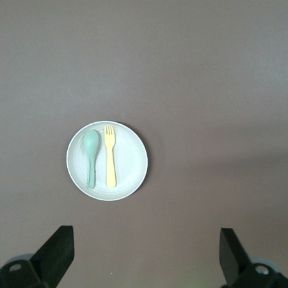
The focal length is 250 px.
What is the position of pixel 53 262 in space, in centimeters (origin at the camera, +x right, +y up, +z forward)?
(-4.5, -5.9, 12.5)

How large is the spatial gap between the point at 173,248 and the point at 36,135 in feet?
1.508

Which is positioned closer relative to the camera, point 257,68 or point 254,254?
point 257,68

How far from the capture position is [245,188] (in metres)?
0.611

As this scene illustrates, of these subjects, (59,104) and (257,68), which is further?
(59,104)

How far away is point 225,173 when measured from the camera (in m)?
0.610

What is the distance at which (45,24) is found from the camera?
59.8cm

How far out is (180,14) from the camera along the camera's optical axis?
0.567m

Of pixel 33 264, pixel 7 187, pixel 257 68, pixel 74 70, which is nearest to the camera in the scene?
pixel 33 264

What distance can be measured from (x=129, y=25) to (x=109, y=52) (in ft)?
0.254

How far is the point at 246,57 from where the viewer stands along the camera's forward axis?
567 mm

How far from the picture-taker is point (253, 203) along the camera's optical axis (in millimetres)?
614

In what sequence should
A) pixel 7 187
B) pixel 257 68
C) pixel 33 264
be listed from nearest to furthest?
pixel 33 264 → pixel 257 68 → pixel 7 187

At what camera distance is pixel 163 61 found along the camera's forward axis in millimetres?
586

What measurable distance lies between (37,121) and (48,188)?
17.2 centimetres

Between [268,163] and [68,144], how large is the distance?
50.6 centimetres

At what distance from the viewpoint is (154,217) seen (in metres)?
0.643

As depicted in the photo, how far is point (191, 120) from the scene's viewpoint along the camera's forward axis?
0.600 m

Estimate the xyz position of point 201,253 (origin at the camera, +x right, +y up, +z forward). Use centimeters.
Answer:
(15.5, -29.3, 64.5)

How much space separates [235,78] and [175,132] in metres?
0.192

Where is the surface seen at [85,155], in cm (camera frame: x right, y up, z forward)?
(-14.6, -2.8, 63.4)

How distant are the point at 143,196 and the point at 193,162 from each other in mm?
155
